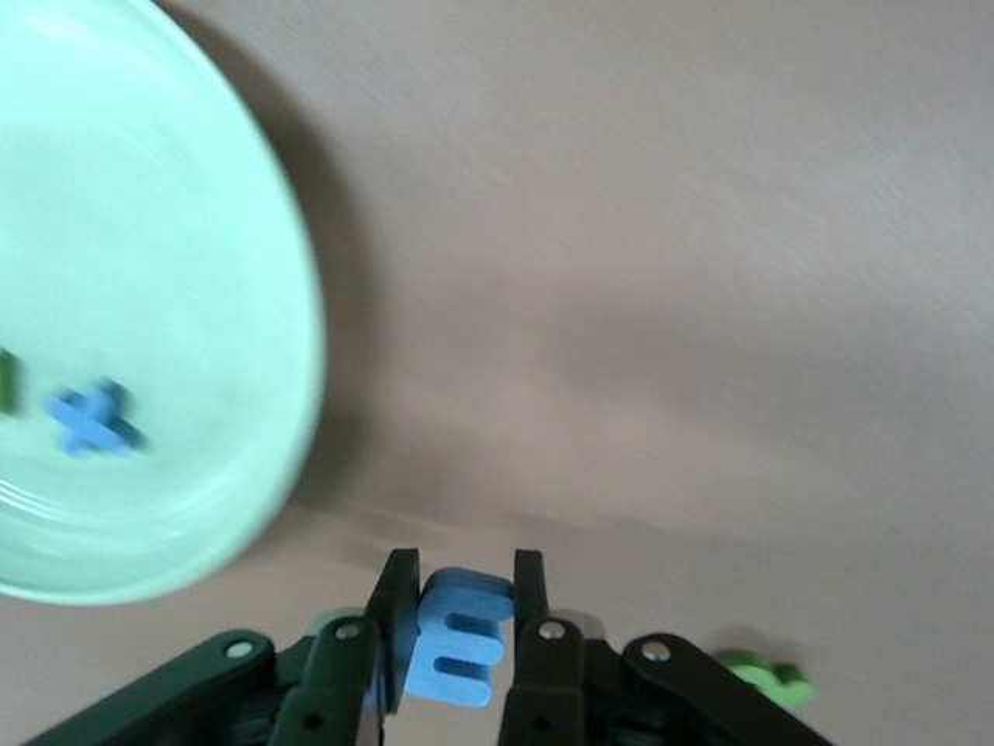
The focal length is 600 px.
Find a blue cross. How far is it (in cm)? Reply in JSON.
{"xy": [87, 412], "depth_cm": 19.8}
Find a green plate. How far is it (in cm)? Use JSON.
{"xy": [157, 263], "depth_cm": 18.8}
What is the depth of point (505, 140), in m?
0.17
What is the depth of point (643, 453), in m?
0.20
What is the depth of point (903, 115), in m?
0.16
